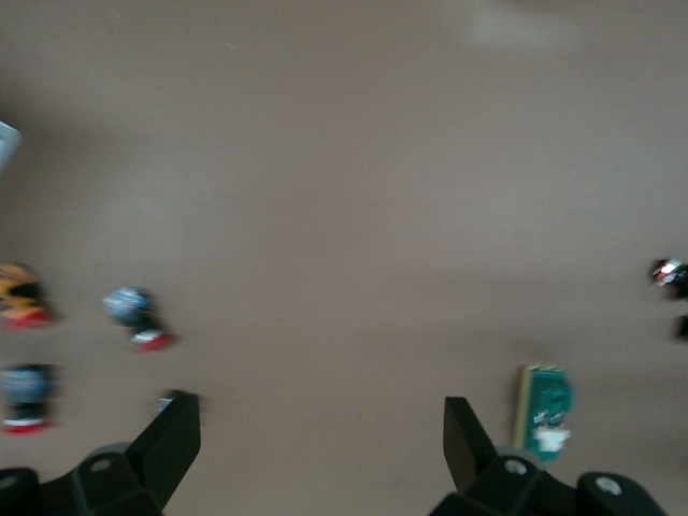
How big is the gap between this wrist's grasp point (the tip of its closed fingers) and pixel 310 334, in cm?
37.7

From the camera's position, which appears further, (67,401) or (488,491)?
(67,401)

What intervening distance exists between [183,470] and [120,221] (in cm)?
45.2

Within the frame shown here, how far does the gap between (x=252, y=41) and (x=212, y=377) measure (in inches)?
16.72

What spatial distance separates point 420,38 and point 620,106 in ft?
0.941

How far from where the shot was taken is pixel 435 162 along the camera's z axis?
21.26 inches

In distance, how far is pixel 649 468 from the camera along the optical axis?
591mm

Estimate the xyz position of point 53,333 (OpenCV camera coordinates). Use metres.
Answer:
(-0.364, 0.088, 0.511)

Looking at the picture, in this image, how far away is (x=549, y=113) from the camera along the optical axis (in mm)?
549

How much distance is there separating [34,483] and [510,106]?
1.931 ft

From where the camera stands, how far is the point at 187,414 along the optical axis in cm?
14.1

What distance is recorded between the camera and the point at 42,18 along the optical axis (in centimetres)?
49.0

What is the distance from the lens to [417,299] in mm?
548

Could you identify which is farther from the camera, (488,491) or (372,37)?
(372,37)

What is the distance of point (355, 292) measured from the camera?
541 mm

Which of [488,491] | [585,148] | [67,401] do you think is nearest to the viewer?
[488,491]

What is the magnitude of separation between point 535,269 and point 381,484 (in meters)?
0.357

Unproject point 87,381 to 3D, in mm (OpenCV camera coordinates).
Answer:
(-325, 148, 517)

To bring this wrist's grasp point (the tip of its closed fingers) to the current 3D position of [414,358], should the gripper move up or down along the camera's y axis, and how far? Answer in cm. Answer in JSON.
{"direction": "down", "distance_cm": 6.5}

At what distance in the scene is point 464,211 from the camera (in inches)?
21.54

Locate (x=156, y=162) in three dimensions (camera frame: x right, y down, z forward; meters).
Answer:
(-0.235, -0.123, 0.510)

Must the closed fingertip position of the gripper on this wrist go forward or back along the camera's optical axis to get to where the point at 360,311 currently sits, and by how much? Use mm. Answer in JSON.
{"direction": "forward", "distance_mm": 378}

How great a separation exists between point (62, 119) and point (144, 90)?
103 millimetres

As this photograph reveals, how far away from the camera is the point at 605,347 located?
576 mm

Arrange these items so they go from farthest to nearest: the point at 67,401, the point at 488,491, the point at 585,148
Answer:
the point at 585,148
the point at 67,401
the point at 488,491

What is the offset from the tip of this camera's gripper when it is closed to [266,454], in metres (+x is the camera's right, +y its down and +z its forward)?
(-0.096, 0.188, 0.377)
